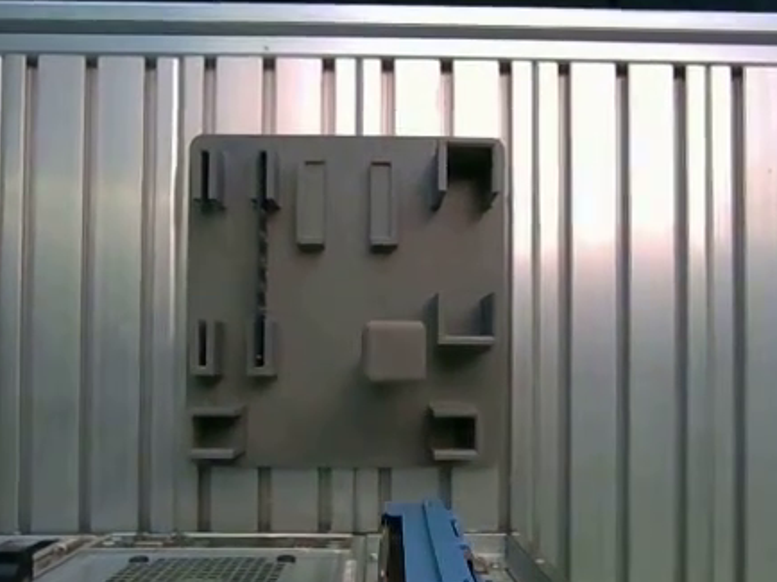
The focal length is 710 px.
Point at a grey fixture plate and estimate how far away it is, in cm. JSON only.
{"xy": [348, 307], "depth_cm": 46.0}
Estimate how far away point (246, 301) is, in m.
0.46
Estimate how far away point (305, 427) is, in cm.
46.0
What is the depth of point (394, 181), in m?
0.46
